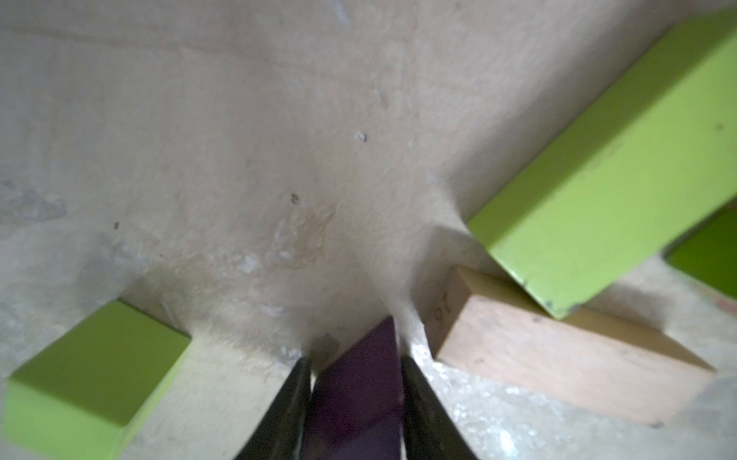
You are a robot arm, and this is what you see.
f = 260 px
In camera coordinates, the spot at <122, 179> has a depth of 73 millimetres.
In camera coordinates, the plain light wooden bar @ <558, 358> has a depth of 69 millimetres.
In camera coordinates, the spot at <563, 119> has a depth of 61 millimetres.
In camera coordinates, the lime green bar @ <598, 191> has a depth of 52 millimetres.
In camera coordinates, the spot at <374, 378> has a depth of 73 millimetres.
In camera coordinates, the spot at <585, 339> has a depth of 66 millimetres.
